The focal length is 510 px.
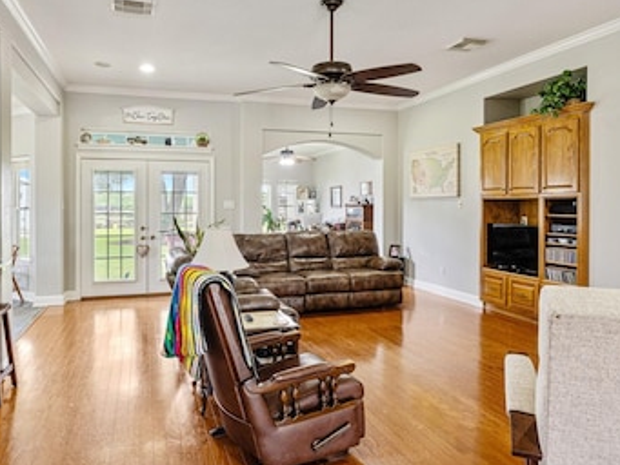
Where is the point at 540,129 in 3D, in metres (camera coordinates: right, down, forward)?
(2.54, -1.14, 5.63)

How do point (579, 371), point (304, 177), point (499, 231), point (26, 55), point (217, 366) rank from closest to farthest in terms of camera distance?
point (579, 371) < point (217, 366) < point (26, 55) < point (499, 231) < point (304, 177)

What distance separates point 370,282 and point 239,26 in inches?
133

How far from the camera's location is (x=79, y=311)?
20.9ft

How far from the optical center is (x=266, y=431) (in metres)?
2.44

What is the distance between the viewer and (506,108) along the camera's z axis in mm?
6664

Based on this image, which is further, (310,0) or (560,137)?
(560,137)

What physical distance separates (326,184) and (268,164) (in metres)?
1.71

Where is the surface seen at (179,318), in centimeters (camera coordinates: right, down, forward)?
(-73, 48, 282)

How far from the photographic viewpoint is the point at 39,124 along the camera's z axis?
6.70m

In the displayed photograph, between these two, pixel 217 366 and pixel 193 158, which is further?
pixel 193 158

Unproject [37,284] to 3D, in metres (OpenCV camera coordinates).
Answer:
(-3.70, 0.69, 6.76)

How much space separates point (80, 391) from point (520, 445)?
309 centimetres

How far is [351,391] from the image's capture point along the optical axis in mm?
2714

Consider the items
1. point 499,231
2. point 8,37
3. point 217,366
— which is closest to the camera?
point 217,366

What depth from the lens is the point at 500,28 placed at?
4855 millimetres

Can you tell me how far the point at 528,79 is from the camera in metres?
5.83

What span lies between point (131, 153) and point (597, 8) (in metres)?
5.89

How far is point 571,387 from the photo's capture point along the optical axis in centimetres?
143

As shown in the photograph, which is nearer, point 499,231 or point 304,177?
point 499,231

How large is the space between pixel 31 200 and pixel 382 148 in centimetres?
542

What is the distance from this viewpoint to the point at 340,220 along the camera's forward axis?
41.1ft

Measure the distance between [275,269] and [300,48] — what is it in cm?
273
